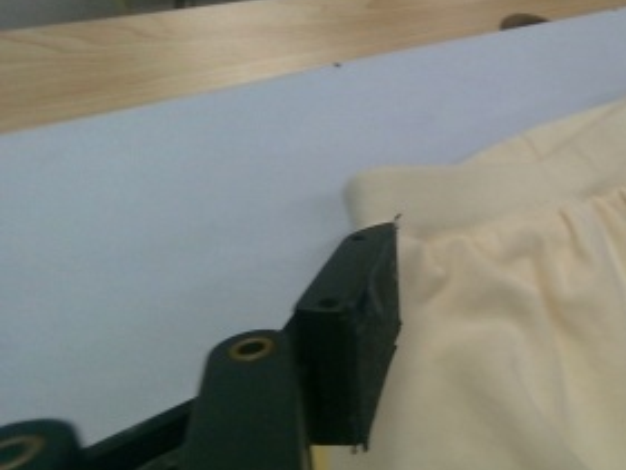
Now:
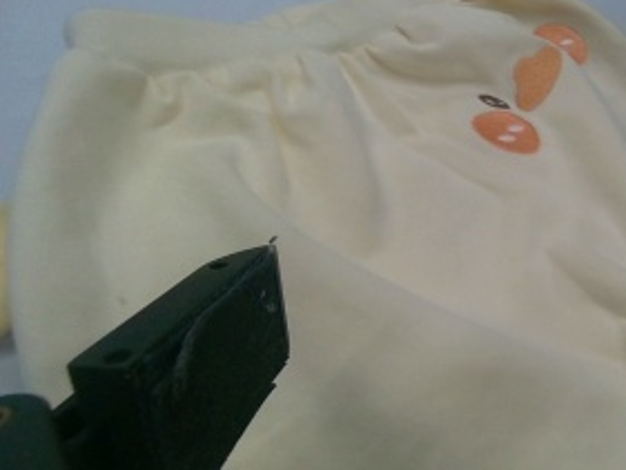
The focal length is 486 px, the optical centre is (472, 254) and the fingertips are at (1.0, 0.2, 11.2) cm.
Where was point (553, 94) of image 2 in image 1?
out of view
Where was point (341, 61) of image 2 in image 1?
[596, 207]
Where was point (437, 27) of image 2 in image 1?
out of view
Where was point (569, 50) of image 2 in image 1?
out of view
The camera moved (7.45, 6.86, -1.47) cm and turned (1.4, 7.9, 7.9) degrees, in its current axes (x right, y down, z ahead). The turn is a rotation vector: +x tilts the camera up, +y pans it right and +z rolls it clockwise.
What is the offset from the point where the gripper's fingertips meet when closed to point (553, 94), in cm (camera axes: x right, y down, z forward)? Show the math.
In image 1: out of view, so can't triangulate
Depth by eye ~ 24.1 cm
Right of the camera = (x - centre x) * depth / focal length = (553 - 472) * 24.1 / 486 = 4.0 cm
Down from the camera = (y - centre y) * depth / focal length = (94 - 254) * 24.1 / 486 = -7.9 cm
Offset = (right, down, depth) - fingertips = (4.0, -7.9, 24.1) - (1.0, 0.2, 11.2) = (3.0, -8.1, 12.9) cm
If I closed now, would that point be between the fingertips? no
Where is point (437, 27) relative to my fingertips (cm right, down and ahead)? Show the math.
In image 1: out of view, so can't triangulate
Depth by eye ~ 23.6 cm
Right of the camera = (x - centre x) * depth / focal length = (437 - 472) * 23.6 / 486 = -1.7 cm
Down from the camera = (y - centre y) * depth / focal length = (27 - 254) * 23.6 / 486 = -11.0 cm
Offset = (right, down, depth) - fingertips = (-1.7, -11.0, 23.6) - (1.0, 0.2, 11.2) = (-2.7, -11.2, 12.4) cm
If I closed now, would that point be between the fingertips? no
